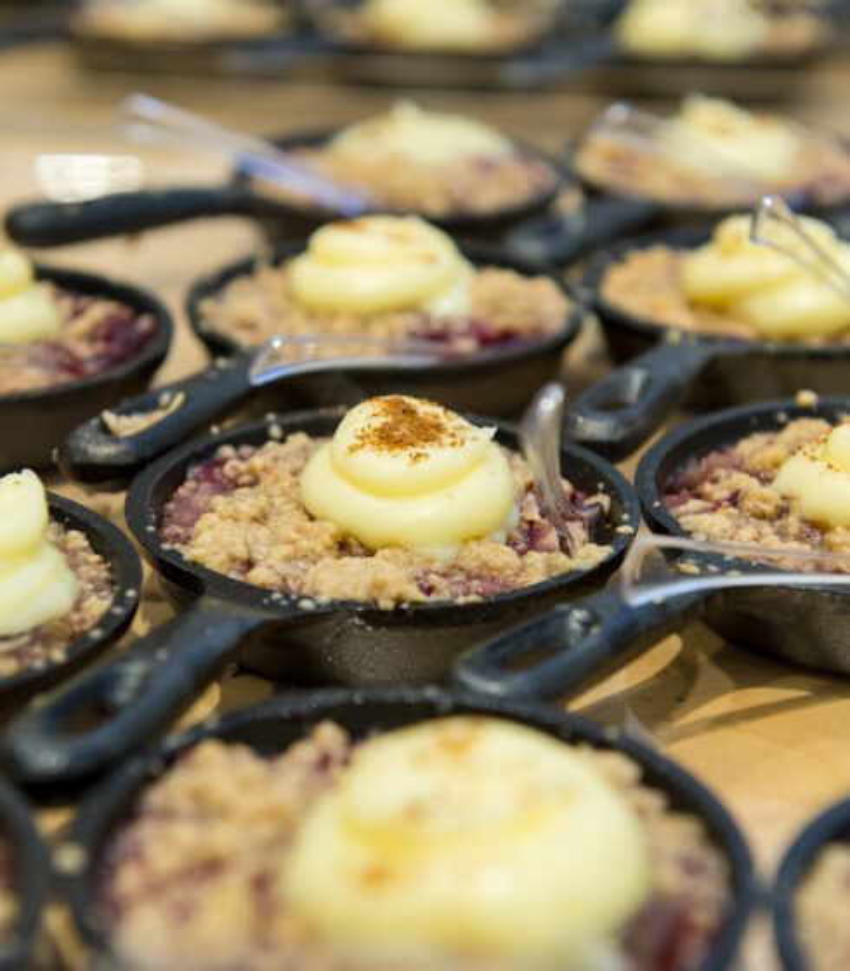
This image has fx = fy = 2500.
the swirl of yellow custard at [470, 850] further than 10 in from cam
Yes
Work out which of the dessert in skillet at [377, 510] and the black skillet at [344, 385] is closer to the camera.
dessert in skillet
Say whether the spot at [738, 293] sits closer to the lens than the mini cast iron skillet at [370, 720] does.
No
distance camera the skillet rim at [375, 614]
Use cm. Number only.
42.9
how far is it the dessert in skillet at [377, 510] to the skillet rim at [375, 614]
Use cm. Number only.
3.0
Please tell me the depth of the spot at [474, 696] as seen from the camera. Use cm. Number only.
39.8
